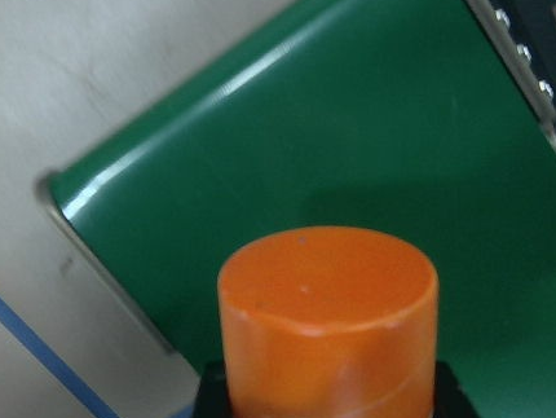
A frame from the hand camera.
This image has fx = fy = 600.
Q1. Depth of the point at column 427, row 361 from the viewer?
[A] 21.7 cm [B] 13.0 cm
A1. B

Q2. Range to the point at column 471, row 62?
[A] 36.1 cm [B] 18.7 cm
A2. B

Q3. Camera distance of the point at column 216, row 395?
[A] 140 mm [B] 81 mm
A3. A

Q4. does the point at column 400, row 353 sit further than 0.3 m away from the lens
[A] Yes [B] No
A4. B

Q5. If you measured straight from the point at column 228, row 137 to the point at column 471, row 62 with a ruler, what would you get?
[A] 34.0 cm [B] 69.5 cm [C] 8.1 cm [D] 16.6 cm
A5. C

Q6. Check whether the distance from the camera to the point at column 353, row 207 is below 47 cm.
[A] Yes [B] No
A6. A

